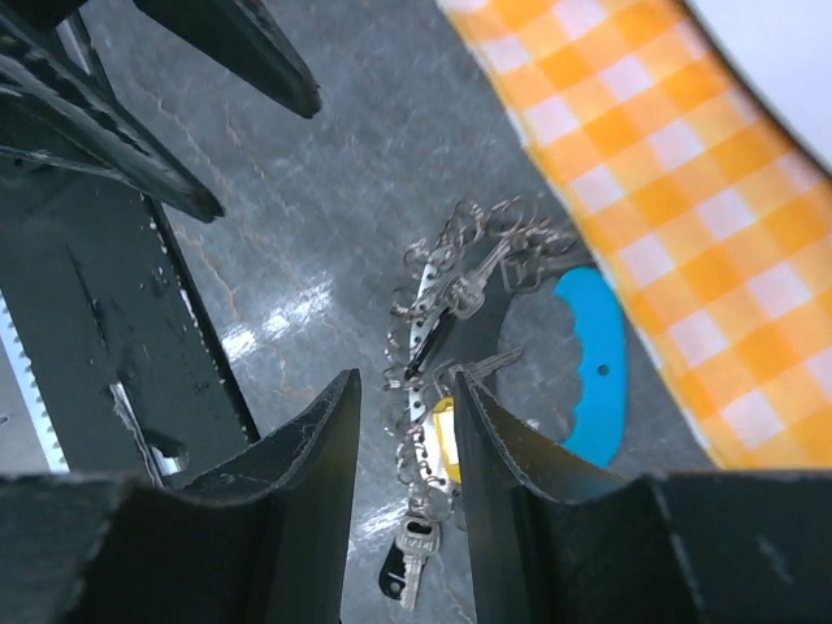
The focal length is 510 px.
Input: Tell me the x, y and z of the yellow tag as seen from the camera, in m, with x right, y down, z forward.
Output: (0.017, 0.057, 0.294)
